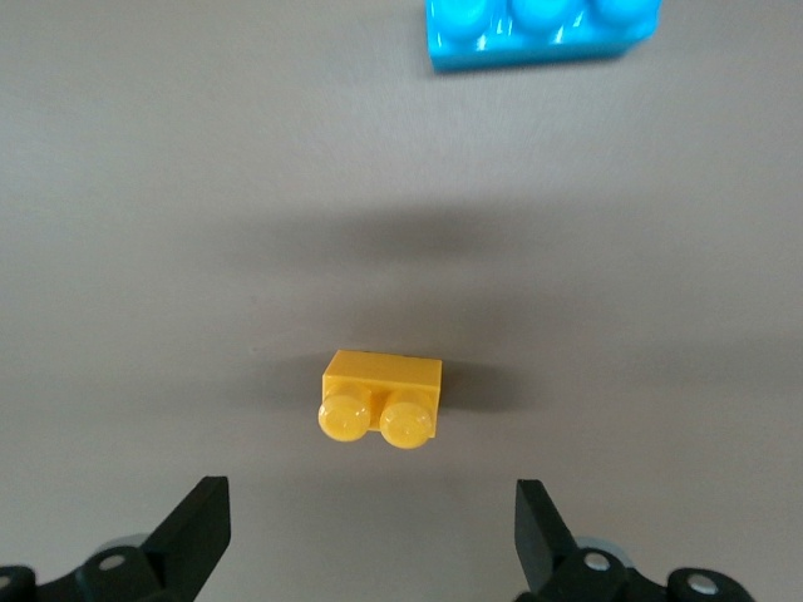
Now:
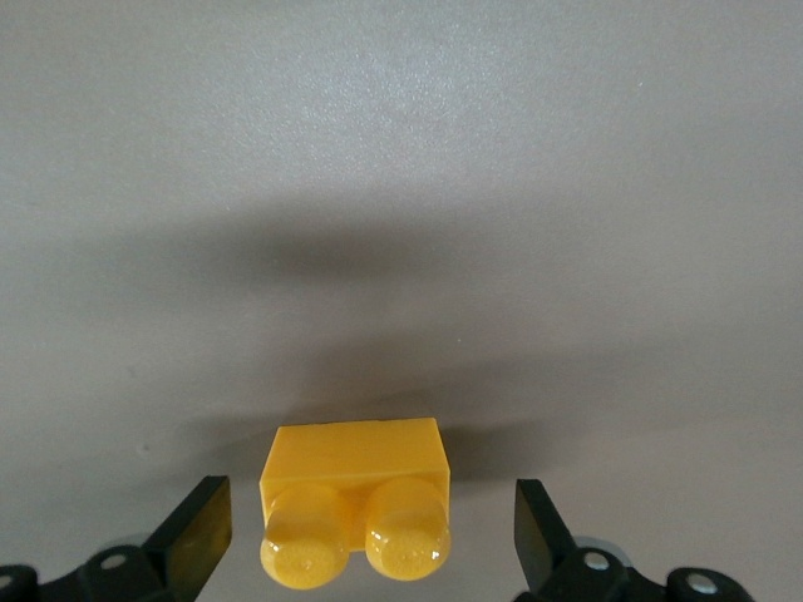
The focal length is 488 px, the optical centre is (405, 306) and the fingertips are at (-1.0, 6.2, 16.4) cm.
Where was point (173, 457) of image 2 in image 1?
[271, 358]
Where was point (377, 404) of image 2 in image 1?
[404, 344]
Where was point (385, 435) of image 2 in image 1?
[405, 364]
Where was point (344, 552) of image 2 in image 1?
[366, 423]
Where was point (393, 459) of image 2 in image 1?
[406, 376]
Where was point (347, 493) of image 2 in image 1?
[374, 394]
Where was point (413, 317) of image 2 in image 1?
[439, 289]
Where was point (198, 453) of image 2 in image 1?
[286, 358]
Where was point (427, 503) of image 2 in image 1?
[422, 404]
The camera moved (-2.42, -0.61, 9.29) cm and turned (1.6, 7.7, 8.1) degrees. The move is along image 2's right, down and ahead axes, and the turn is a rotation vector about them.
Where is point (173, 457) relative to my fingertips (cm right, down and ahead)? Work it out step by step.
Same point in image 1: (271, 358)
Lens distortion: small
With the camera's turn undone = (271, 358) rotated by (-1.6, -7.7, -8.1) degrees = (207, 399)
Shift in y = 399 - 457 = -58 px
Pixels from centre = 399 - 306 = 93 px
Depth = (focal length · move down - pixels from centre · move ahead) / shift = (488 · (-0.61) - 93 · 9.29) / (-58) = (-297.68 - 863.97) / (-58) = -1161.65 / (-58) = 20.0 cm
Right of the camera = (x - centre x) · depth / focal length = (173 - 405) · 20.0 / 488 = -9.5 cm
Down from the camera = (y - centre y) · depth / focal length = (457 - 306) · 20.0 / 488 = 6.2 cm
Offset = (right, down, depth) - fingertips = (-9.5, 6.2, 20.0) - (-1.0, 6.2, 16.4) = (-8.5, 0.0, 3.6) cm
Between the fingers? no
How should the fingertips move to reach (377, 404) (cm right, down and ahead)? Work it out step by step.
Same point in image 1: (404, 344)
Lens distortion: small
With the camera's turn undone = (404, 344) rotated by (-1.6, -7.7, -8.1) degrees = (345, 363)
Shift in y = 363 - 404 = -41 px
Pixels from centre = 363 - 306 = 57 px
Depth = (focal length · move down - pixels from centre · move ahead) / shift = (488 · (-0.61) - 57 · 9.29) / (-41) = (-297.68 - 529.53) / (-41) = -827.21 / (-41) = 20.2 cm
Right of the camera = (x - centre x) · depth / focal length = (377 - 405) · 20.2 / 488 = -1.2 cm
Down from the camera = (y - centre y) · depth / focal length = (404 - 306) · 20.2 / 488 = 4.1 cm
Offset = (right, down, depth) - fingertips = (-1.2, 4.1, 20.2) - (-1.0, 6.2, 16.4) = (-0.2, -2.1, 3.8) cm
Between the fingers? no
